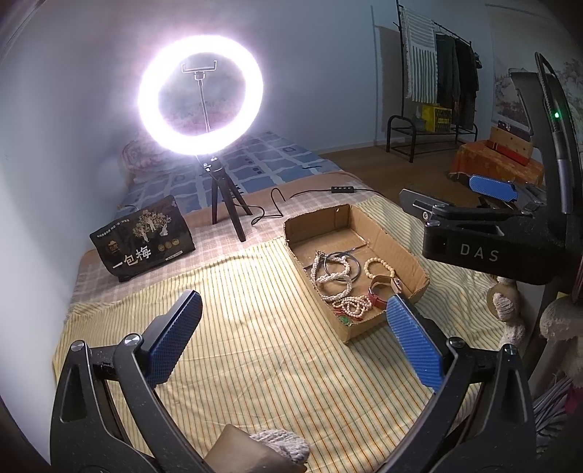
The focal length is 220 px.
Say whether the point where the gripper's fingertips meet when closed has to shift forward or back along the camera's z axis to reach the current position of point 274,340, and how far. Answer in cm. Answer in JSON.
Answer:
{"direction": "forward", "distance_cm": 18.8}

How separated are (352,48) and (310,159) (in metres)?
1.503

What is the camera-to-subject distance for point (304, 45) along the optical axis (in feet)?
4.510

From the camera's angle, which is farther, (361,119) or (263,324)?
(361,119)

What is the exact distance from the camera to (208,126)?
0.417 meters

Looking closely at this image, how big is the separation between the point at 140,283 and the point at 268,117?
1612 mm

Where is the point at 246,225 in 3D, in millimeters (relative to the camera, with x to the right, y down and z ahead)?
(-118, -12, 581)

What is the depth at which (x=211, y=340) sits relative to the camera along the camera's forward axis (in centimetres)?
31.9

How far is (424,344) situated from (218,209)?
0.669 metres

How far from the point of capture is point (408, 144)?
2144mm

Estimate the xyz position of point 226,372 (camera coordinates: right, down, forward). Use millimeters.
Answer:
(-98, 213, 275)

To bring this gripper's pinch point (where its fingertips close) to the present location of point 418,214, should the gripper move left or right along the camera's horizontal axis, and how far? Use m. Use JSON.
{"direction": "right", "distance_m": 0.088}

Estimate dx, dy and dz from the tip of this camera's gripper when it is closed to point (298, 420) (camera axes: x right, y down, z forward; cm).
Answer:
(0.9, 21.4, 8.3)

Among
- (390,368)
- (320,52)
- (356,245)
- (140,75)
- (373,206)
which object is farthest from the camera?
(320,52)

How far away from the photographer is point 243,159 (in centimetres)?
109.4

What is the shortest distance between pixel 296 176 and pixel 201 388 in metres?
0.746

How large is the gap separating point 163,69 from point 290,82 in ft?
5.088

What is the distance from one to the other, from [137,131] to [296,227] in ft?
3.459

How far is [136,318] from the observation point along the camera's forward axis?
34.8cm

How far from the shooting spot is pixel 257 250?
494 millimetres

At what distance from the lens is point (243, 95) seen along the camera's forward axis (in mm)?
404

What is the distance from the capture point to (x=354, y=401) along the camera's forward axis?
0.745ft

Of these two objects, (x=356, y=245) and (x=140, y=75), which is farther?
(x=140, y=75)

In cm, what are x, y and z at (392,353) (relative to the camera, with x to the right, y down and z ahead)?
(15.0, 18.5, 27.4)

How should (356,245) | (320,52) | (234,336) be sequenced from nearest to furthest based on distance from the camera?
(234,336) → (356,245) → (320,52)

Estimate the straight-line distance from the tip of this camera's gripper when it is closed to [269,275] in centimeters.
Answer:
30.6

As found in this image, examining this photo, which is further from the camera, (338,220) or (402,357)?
(338,220)
